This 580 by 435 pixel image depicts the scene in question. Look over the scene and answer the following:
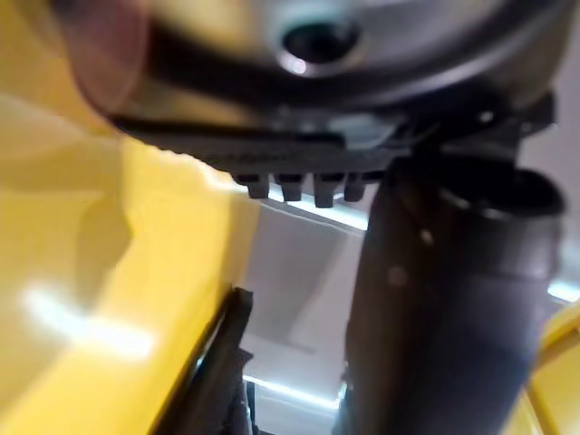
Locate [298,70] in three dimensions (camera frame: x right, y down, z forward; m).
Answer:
(-0.001, -0.027, 0.044)

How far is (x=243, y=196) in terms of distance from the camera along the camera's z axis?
16.3cm

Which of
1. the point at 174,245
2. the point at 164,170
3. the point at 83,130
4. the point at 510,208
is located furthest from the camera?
the point at 174,245

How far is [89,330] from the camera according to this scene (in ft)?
0.291

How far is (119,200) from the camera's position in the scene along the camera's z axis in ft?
0.270

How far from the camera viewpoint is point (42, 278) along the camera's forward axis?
6.7cm

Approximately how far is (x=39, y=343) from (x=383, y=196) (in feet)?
0.306

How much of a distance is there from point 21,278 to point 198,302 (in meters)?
0.108

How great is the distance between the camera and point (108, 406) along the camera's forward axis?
0.109 m

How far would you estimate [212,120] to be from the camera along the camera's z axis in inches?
2.02

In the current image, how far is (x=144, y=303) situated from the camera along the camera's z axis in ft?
0.393

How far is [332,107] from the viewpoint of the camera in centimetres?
4.7

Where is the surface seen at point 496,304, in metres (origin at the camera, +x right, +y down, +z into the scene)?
(0.032, 0.012, 0.045)

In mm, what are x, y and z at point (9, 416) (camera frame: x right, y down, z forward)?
(-73, 46, 64)

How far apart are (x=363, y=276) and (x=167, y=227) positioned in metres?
0.086

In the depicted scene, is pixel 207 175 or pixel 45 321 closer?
pixel 45 321

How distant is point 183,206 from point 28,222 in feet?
0.172

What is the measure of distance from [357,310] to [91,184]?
0.077m

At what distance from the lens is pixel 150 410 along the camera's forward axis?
145 millimetres

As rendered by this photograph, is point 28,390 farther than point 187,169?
No

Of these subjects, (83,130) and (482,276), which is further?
(83,130)

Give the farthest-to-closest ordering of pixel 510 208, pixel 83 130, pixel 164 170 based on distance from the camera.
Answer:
pixel 164 170 > pixel 83 130 > pixel 510 208

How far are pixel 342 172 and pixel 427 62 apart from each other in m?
0.043
